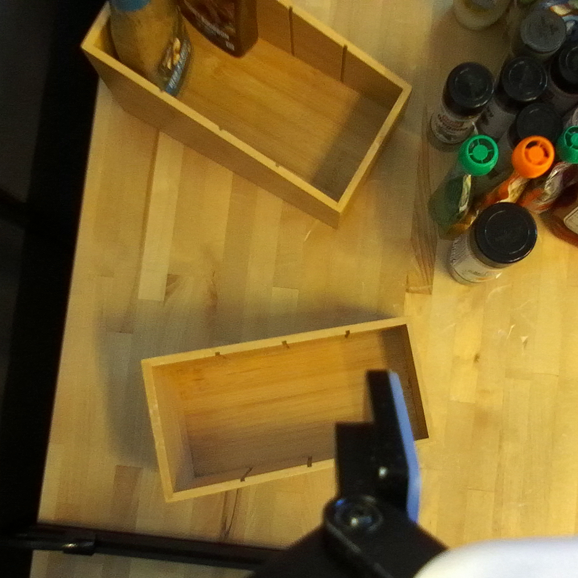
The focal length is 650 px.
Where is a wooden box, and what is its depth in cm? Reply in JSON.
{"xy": [250, 400], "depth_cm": 67.0}
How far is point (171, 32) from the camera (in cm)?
59.4
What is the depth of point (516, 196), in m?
0.593
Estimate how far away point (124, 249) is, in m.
0.691
